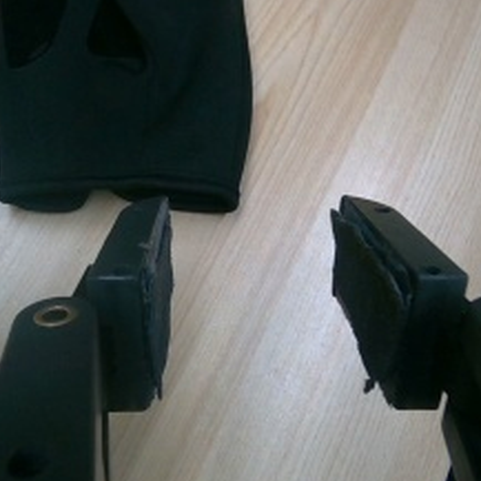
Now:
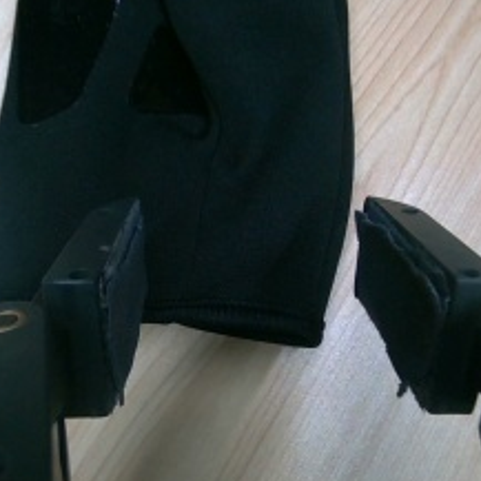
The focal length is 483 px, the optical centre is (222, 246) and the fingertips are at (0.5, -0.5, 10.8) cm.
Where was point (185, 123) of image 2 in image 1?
[128, 63]
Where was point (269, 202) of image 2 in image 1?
[193, 115]
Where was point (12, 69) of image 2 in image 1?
out of view
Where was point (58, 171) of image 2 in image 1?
[41, 102]
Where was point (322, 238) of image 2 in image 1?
[232, 133]
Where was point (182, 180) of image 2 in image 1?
[130, 104]
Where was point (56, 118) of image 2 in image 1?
[36, 63]
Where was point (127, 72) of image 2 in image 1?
[83, 30]
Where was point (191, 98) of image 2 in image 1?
[131, 46]
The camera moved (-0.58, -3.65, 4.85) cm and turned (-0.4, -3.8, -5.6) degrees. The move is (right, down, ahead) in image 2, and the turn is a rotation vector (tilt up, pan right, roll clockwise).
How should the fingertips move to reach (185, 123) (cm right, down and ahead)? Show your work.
In image 1: (128, 63)
Lens distortion: small
With the camera's turn undone = (128, 63) rotated by (0.4, 3.8, 5.6) degrees = (179, 54)
Parallax in y = 54 - 123 = -69 px
Pixels from centre = 54 - 246 = -192 px
Depth = (focal length * move down - pixels from centre * move ahead) / parallax = (483 * (-3.65) - (-192) * 4.85) / (-69) = (-1762.95 - (-931.2)) / (-69) = -831.75 / (-69) = 12.1 cm
Right of the camera = (x - centre x) * depth / focal length = (185 - 222) * 12.1 / 483 = -0.9 cm
Down from the camera = (y - centre y) * depth / focal length = (123 - 246) * 12.1 / 483 = -3.1 cm
Offset = (right, down, depth) - fingertips = (-0.9, -3.1, 12.1) - (0.5, -0.5, 10.8) = (-1.4, -2.6, 1.3) cm
If I closed now, would that point be between the fingertips? no
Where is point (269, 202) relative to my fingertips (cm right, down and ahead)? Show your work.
In image 1: (193, 115)
Lens distortion: small
With the camera's turn undone = (193, 115) rotated by (0.4, 3.8, 5.6) degrees = (238, 111)
Parallax in y = 111 - 202 = -91 px
Pixels from centre = 111 - 246 = -135 px
Depth = (focal length * move down - pixels from centre * move ahead) / parallax = (483 * (-3.65) - (-135) * 4.85) / (-91) = (-1762.95 - (-654.75)) / (-91) = -1108.2 / (-91) = 12.2 cm
Right of the camera = (x - centre x) * depth / focal length = (269 - 222) * 12.2 / 483 = 1.2 cm
Down from the camera = (y - centre y) * depth / focal length = (202 - 246) * 12.2 / 483 = -1.1 cm
Offset = (right, down, depth) - fingertips = (1.2, -1.1, 12.2) - (0.5, -0.5, 10.8) = (0.7, -0.6, 1.4) cm
If I closed now, would that point be between the fingertips? maybe
